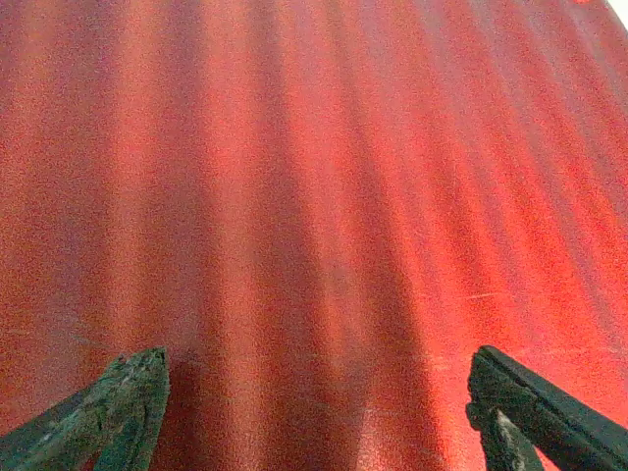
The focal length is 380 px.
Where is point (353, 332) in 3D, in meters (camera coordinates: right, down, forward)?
(0.012, 0.031, 0.125)

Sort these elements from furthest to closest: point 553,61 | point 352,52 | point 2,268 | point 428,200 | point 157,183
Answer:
point 553,61
point 352,52
point 428,200
point 157,183
point 2,268

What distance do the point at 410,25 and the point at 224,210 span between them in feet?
0.474

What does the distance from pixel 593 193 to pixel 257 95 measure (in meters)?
0.158

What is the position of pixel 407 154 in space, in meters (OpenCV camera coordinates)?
(0.039, -0.034, 0.161)

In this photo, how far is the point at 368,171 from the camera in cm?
15.3

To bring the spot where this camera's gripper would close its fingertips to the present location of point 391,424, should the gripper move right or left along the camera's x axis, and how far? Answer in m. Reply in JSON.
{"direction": "right", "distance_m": 0.022}

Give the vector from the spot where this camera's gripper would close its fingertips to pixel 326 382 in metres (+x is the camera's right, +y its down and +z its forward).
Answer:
(0.003, 0.012, 0.022)

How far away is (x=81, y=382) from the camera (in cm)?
10.3

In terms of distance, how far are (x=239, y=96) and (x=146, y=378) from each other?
11.2cm

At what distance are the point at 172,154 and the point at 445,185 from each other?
0.108m

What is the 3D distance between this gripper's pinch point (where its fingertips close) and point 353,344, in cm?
3.0

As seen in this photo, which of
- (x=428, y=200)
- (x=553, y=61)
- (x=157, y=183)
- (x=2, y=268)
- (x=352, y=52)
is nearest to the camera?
(x=2, y=268)

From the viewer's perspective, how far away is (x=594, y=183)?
0.179 meters

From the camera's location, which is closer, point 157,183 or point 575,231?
point 157,183

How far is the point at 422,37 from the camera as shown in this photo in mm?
195

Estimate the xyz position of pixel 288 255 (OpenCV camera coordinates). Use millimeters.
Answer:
(-9, 7, 131)

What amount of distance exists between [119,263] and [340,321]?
0.236ft

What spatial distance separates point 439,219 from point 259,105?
3.34 inches

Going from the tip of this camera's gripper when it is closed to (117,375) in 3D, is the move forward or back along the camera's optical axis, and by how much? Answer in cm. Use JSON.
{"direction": "back", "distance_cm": 1.9}

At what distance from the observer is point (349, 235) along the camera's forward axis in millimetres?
139

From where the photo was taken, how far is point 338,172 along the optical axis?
149mm

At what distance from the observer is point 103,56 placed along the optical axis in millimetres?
147

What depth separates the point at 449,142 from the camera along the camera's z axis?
0.555 ft

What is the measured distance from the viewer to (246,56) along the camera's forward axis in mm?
164

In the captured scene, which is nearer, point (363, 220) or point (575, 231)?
point (363, 220)
